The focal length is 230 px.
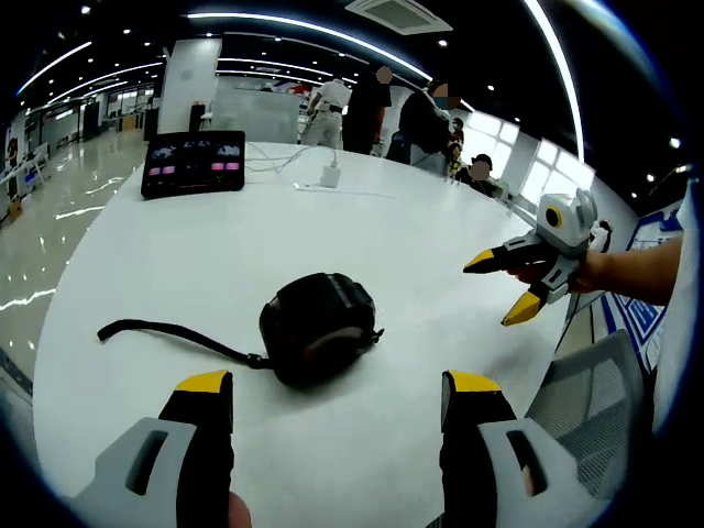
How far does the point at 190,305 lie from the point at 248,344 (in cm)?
7.9

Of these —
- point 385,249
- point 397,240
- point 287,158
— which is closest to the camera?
point 385,249

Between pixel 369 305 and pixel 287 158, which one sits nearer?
pixel 369 305

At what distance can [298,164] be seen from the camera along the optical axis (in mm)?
694

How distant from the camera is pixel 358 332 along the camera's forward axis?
16.3 centimetres

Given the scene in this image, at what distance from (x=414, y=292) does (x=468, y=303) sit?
0.102 meters

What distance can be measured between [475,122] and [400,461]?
646.6 cm

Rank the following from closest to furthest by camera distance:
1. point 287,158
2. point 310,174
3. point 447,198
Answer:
point 310,174
point 287,158
point 447,198

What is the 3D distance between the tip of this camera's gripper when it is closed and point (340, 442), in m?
0.082

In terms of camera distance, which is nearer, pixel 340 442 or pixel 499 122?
pixel 340 442

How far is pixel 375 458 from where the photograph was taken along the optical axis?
0.135m

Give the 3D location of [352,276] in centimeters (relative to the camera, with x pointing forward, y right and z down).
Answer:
(30.9, 0.9, 1.2)

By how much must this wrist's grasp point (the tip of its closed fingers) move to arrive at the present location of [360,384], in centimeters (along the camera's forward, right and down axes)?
(7.4, 1.0, 4.6)

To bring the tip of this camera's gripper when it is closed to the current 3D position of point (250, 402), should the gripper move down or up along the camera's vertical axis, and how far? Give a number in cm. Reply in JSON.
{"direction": "down", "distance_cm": 4.8}

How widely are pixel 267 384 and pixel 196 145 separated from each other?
0.480 m

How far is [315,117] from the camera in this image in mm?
2375

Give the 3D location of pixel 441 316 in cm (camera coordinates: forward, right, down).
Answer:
(29.1, 13.0, 6.6)

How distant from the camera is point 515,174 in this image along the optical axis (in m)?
3.790

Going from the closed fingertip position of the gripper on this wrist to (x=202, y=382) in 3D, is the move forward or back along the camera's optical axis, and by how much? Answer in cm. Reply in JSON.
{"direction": "back", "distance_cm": 3.5}

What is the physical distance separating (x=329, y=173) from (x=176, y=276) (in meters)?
0.425

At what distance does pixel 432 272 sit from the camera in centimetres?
37.4

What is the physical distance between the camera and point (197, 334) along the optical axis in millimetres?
162

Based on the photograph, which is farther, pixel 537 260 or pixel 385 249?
pixel 385 249

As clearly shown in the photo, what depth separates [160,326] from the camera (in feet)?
0.505

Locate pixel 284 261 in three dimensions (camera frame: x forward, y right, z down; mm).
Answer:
(298, -80, -8)

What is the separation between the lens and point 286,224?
37.2cm

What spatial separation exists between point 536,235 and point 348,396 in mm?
282
